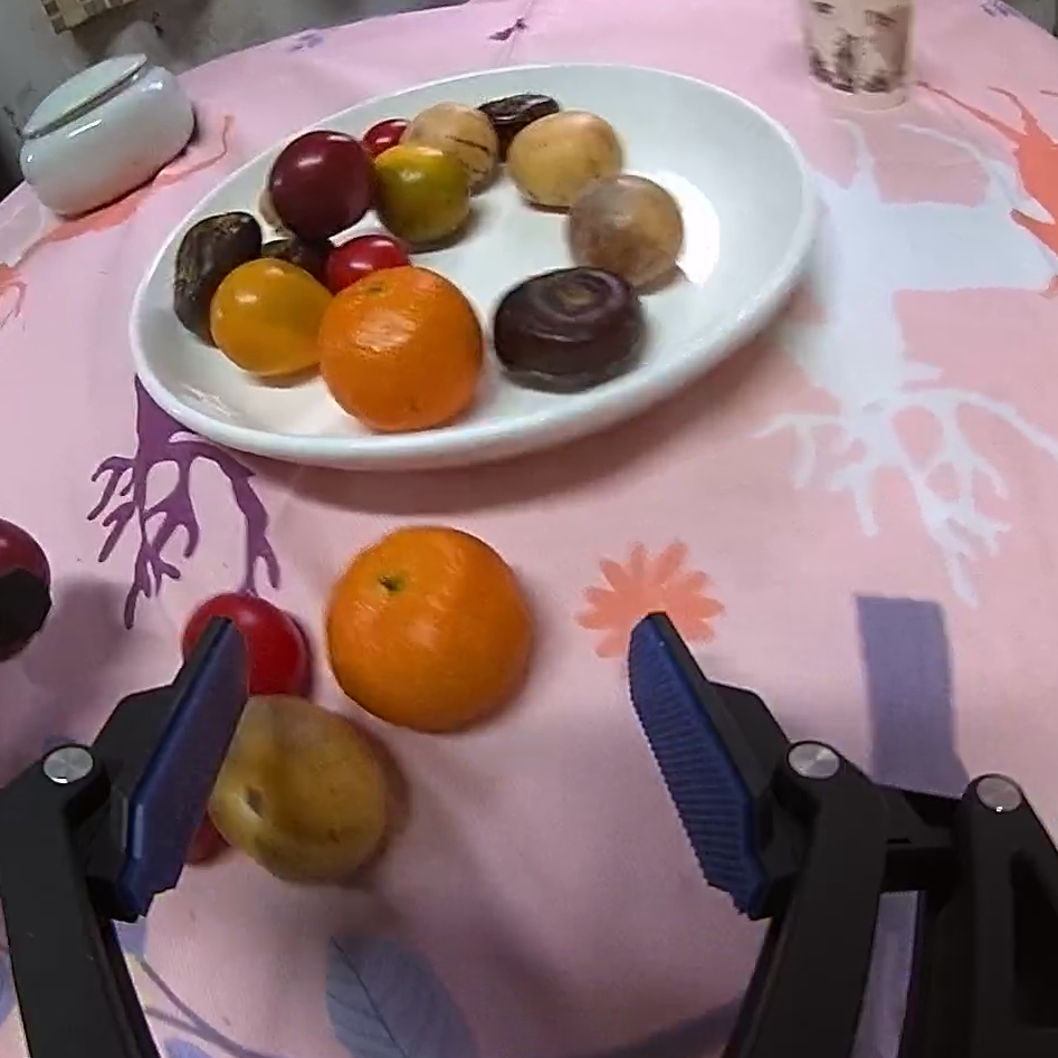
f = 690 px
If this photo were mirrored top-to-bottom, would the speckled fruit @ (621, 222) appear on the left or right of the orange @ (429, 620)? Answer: Right.
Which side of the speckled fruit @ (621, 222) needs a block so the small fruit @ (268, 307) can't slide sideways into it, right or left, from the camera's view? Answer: Left.
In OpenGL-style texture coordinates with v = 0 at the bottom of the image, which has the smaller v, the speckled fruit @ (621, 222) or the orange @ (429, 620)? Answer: The orange.
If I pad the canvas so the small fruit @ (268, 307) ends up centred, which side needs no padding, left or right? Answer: Right.
